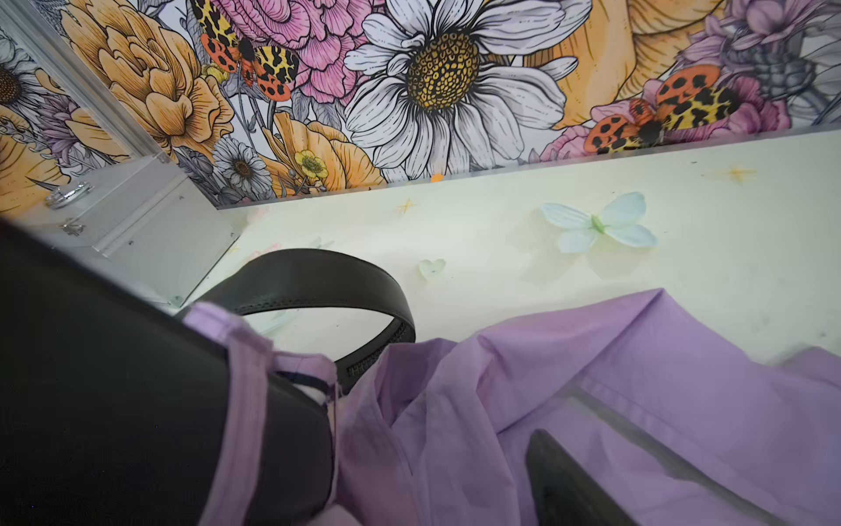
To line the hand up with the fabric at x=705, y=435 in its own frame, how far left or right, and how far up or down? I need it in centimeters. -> 16.8 to the right; 6.5 down
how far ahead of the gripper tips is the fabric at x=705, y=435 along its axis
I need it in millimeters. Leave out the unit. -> 52
